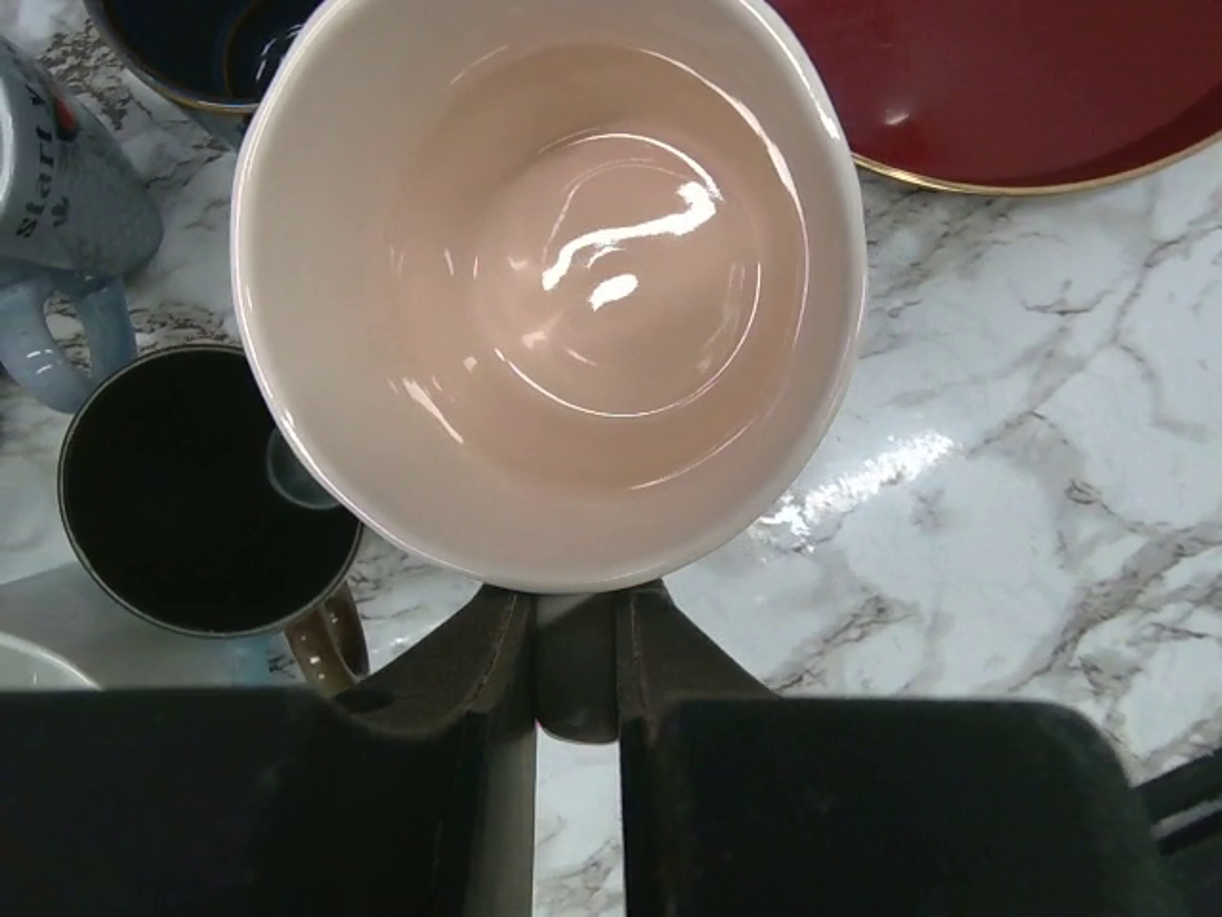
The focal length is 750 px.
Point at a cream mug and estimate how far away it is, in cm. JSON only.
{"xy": [596, 486], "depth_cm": 12.7}
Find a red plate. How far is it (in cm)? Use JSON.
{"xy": [1012, 96], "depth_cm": 25.6}
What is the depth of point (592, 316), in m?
0.132
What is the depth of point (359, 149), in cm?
10.8
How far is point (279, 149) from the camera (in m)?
0.099
